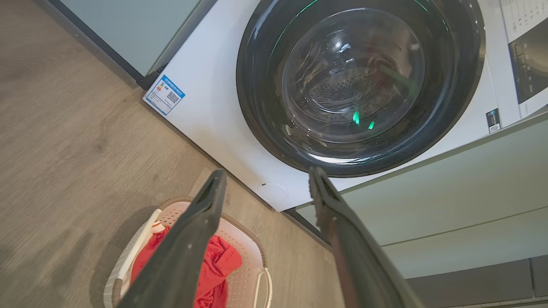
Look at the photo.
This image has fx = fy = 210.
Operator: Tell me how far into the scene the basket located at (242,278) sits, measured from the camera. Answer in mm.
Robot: 503 millimetres
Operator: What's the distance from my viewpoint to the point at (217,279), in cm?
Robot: 47.6 centimetres
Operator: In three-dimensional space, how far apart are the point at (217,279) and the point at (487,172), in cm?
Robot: 77.5 centimetres
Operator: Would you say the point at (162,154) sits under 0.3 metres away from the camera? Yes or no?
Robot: no
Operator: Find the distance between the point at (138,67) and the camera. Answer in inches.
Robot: 20.7 inches
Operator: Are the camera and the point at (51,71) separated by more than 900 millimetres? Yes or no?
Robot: no
